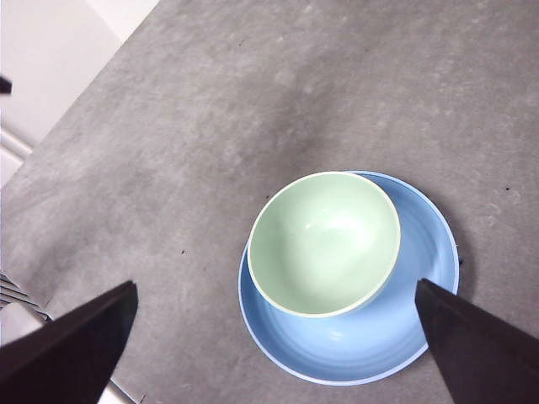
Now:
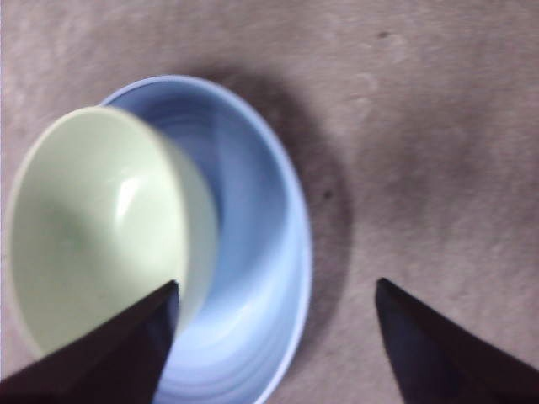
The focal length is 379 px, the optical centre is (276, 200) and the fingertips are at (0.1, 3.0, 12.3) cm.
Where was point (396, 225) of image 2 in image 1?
[505, 287]
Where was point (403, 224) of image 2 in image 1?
[510, 287]
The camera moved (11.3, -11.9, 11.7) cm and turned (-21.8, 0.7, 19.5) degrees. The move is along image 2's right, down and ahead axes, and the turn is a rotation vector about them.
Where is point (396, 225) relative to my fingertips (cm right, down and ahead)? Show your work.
Match in image 1: (505, 287)
Lens distortion: small
Corrected for the turn = (505, 287) rotated by (21.8, -0.7, -19.5) degrees = (496, 61)
Shift in y = 61 - 225 = -164 px
Pixels from centre = 61 - 200 = -139 px
Depth = (focal length × move down - pixels from centre × move ahead) / shift = (379 × (-11.9) - (-139) × 11.7) / (-164) = (-4510.1 - (-1626.3)) / (-164) = -2883.8 / (-164) = 17.6 cm
Right of the camera = (x - centre x) × depth / focal length = (396 - 276) × 17.6 / 379 = 5.6 cm
Down from the camera = (y - centre y) × depth / focal length = (225 - 200) × 17.6 / 379 = 1.2 cm
From the fingertips = (right, down, depth) - fingertips = (5.6, 1.2, 17.6) - (0.1, 3.0, 12.3) = (5.5, -1.8, 5.3) cm
Between the fingers? no
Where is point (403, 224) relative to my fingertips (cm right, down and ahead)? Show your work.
Match in image 1: (510, 287)
Lens distortion: small
Corrected for the turn = (510, 287) rotated by (21.8, -0.7, -19.5) degrees = (501, 59)
Shift in y = 59 - 224 = -165 px
Pixels from centre = 59 - 200 = -141 px
Depth = (focal length × move down - pixels from centre × move ahead) / shift = (379 × (-11.9) - (-141) × 11.7) / (-165) = (-4510.1 - (-1649.7)) / (-165) = -2860.4 / (-165) = 17.3 cm
Right of the camera = (x - centre x) × depth / focal length = (403 - 276) × 17.3 / 379 = 5.8 cm
Down from the camera = (y - centre y) × depth / focal length = (224 - 200) × 17.3 / 379 = 1.1 cm
From the fingertips = (right, down, depth) - fingertips = (5.8, 1.1, 17.3) - (0.1, 3.0, 12.3) = (5.7, -1.9, 5.0) cm
Between the fingers? no
